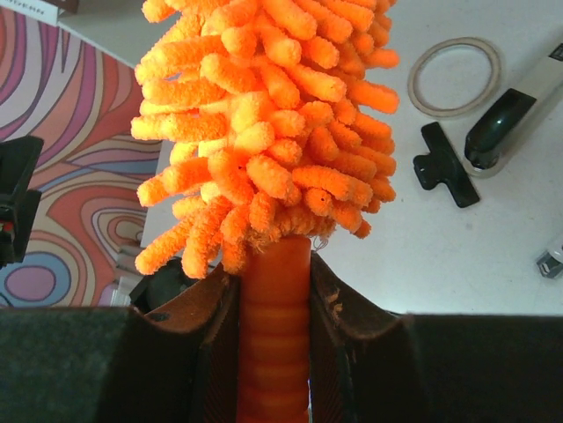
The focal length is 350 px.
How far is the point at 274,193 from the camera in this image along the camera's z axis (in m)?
0.098

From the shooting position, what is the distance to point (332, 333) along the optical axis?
68mm

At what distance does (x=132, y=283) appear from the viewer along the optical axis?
645mm

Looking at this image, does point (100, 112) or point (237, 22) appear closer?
point (237, 22)

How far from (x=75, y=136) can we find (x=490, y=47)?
2.073 ft

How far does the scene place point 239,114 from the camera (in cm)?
10.1

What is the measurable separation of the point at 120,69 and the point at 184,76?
65.9 cm

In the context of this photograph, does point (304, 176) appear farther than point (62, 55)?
No

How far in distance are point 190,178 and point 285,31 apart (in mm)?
53

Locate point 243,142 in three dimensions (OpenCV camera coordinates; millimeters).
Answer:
(-11, -21, 100)

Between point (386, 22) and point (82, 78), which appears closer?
point (386, 22)

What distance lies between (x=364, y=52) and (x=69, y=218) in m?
0.635

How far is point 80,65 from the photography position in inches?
23.69

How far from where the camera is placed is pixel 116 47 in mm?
521

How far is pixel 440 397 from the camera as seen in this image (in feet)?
0.102

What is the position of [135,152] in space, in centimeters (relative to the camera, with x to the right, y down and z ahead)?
(-29.2, -12.7, 70.1)

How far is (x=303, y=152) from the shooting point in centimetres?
11.0

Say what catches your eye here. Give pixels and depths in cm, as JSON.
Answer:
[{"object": "duster", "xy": [264, 132], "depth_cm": 9.7}]
